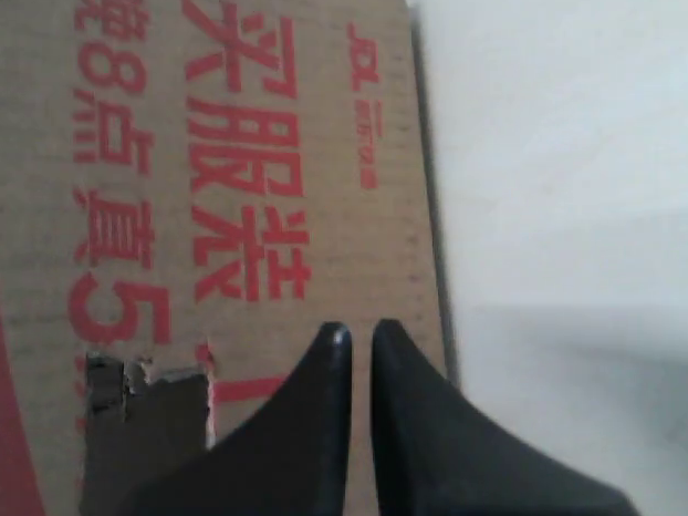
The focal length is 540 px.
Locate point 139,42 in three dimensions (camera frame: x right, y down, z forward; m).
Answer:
(-0.057, -0.060, 0.150)

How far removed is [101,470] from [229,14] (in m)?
0.130

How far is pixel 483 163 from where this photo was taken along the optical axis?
0.560 ft

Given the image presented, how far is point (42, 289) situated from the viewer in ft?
0.434

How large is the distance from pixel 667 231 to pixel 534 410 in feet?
0.198

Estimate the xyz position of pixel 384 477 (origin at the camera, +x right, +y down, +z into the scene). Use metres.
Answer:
(0.007, 0.038, 0.097)

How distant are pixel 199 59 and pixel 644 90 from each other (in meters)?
0.118

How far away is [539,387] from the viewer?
152 millimetres

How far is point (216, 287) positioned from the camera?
0.152 meters

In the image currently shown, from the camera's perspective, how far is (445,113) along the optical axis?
0.186m

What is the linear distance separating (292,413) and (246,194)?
0.305ft

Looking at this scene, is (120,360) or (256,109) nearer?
(120,360)

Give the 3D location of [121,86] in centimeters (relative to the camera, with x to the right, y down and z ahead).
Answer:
(-6.0, -4.6, 14.6)

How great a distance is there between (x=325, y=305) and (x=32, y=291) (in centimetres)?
7.7

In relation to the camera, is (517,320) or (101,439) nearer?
(101,439)

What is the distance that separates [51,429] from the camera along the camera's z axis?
13.0 cm

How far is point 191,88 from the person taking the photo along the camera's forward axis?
0.156 m

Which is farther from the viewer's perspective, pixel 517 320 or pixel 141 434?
pixel 517 320

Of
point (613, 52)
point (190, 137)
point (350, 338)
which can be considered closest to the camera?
point (350, 338)

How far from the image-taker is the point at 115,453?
0.136 meters

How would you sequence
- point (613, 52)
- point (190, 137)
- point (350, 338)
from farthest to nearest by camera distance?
point (190, 137) → point (613, 52) → point (350, 338)

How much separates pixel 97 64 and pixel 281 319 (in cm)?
8.5

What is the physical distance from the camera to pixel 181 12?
0.515 ft
